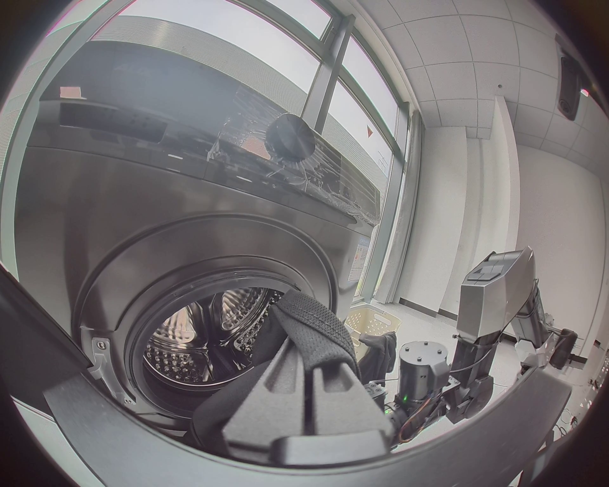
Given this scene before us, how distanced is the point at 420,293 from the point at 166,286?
8.517 ft

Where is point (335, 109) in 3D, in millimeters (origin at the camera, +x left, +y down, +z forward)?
(-239, -1055, 1058)

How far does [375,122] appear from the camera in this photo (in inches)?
55.21

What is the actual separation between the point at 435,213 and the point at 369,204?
2.238m

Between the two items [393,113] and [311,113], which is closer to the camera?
[311,113]

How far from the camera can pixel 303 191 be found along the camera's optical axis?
0.685 feet

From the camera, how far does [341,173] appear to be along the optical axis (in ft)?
0.849

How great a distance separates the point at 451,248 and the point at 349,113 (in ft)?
6.570

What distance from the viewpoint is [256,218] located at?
18.2 cm

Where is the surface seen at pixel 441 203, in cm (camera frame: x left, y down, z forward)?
(-184.3, -54.3, 179.6)

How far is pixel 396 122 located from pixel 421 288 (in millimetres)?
2307

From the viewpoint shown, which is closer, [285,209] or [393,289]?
[285,209]

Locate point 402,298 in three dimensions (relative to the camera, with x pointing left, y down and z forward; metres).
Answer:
(-1.422, 0.792, 2.102)

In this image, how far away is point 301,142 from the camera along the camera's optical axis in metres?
0.174

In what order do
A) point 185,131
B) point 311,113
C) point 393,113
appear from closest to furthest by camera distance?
1. point 185,131
2. point 311,113
3. point 393,113

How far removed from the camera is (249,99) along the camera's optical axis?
0.136m

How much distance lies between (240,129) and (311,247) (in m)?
0.184

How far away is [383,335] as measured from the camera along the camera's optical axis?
0.590 meters

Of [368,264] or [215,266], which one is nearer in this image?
[215,266]

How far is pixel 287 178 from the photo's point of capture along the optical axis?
7.33 inches

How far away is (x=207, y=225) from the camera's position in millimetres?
150

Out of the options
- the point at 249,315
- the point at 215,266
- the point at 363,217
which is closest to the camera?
the point at 215,266

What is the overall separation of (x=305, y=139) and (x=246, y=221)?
0.121 m
